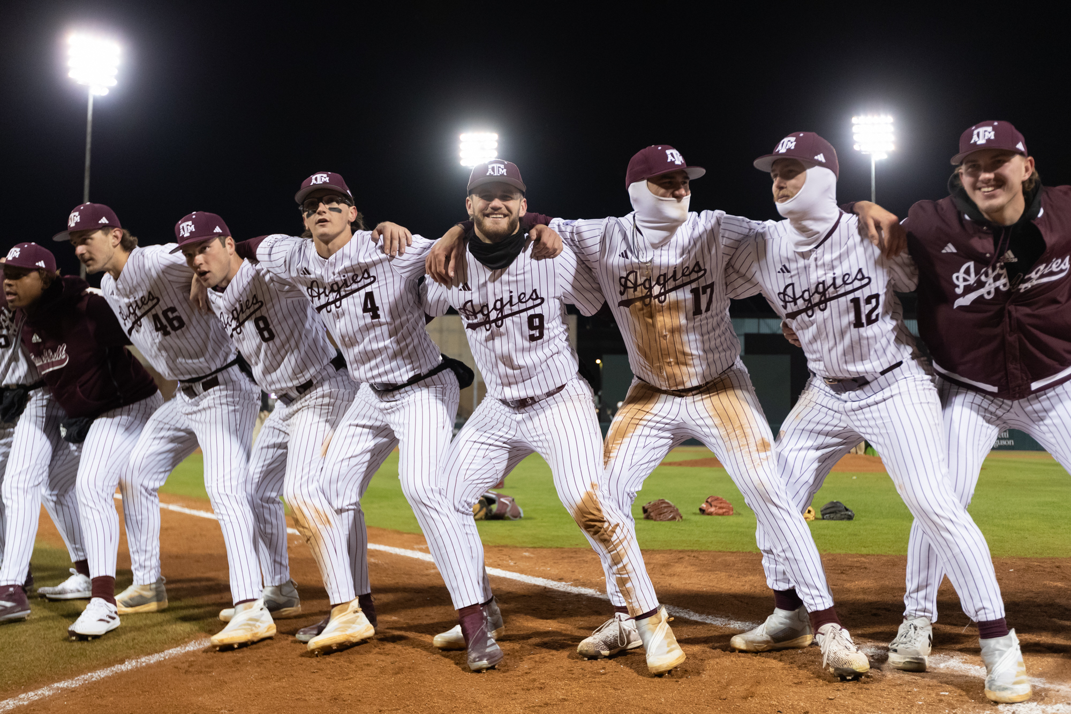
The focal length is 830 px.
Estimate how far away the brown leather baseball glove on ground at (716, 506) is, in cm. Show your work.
Edge pixels: (698, 509), (733, 509)
Physical size ≈ 39.5 cm
Apparent size = 733 − 698 = 35 px
Depth = focal length × physical size / apparent size = 830 × 39.5 / 35 = 936.7 cm
